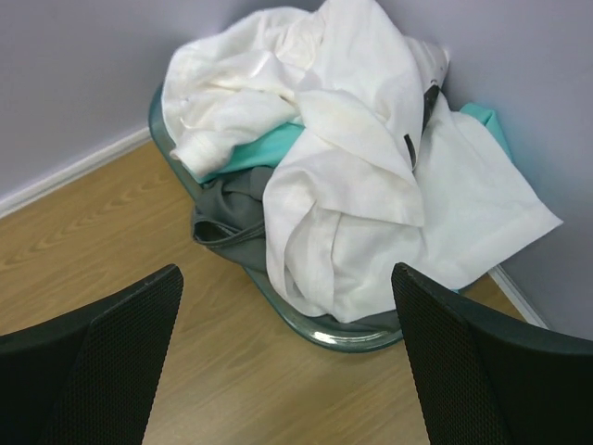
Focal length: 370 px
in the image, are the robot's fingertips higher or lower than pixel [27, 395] Higher.
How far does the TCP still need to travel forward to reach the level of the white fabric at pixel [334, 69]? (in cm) 27.1 cm.
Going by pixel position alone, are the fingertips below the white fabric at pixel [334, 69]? Yes.
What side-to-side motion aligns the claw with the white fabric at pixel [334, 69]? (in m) 0.044 m to the right.
